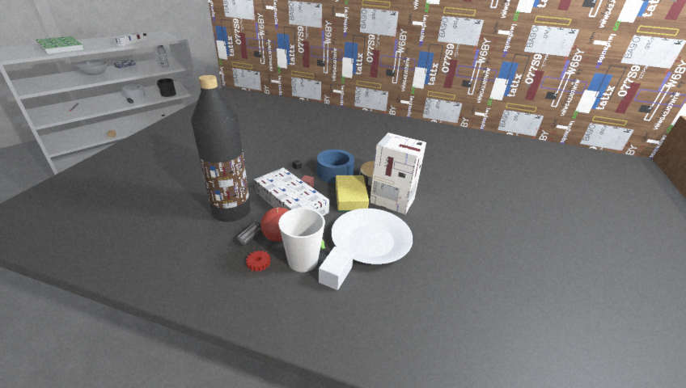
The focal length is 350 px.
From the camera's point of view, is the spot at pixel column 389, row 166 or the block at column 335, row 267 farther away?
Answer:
The spot at pixel column 389, row 166.
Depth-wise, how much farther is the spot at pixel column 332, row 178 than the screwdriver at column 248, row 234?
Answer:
0.195 m.
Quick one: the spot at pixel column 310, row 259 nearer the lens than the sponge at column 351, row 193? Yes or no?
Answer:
Yes.
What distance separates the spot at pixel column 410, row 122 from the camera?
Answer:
1.278 m.
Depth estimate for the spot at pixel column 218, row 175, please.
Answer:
0.707 m.
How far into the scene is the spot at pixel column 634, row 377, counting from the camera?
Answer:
0.533 m.
